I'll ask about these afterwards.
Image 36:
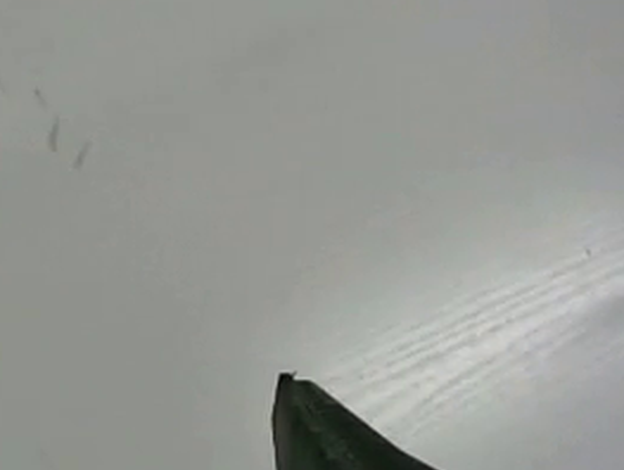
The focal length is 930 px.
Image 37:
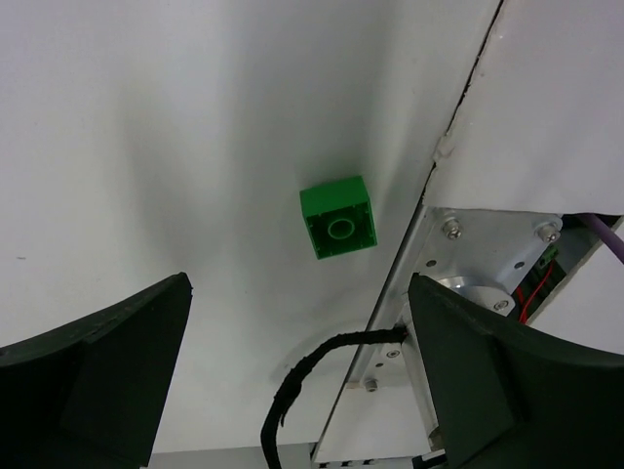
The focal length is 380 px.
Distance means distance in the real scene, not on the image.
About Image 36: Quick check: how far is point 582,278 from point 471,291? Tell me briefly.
Roughly 49 mm in a straight line.
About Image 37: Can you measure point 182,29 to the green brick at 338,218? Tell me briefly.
Looks like 99 mm.
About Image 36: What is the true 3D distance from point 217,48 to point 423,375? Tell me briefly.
Close to 181 mm.
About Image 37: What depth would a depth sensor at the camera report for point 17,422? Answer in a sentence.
I'd estimate 64 mm.
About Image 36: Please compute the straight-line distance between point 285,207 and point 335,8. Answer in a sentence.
It's about 105 mm.
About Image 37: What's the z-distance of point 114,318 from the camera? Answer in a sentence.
I'd say 98 mm.
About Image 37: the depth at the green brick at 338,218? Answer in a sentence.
The camera is 179 mm from the green brick at 338,218.
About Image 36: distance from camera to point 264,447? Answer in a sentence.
It's about 397 mm away.
